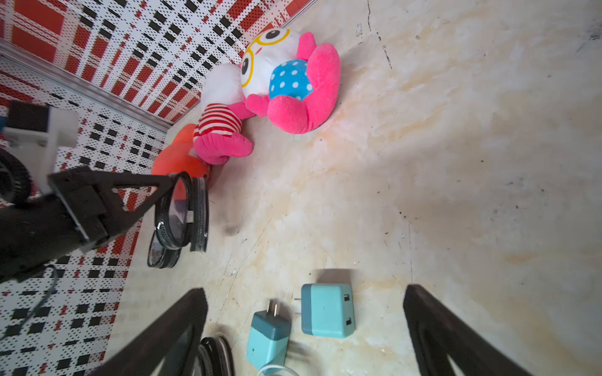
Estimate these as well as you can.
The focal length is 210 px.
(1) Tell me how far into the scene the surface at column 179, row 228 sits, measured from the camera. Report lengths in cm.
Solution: It's 29.3 centimeters away.
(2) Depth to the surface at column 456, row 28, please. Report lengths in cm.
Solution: About 22.5 centimeters from the camera.
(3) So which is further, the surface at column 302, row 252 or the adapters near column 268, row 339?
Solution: The surface at column 302, row 252 is more distant.
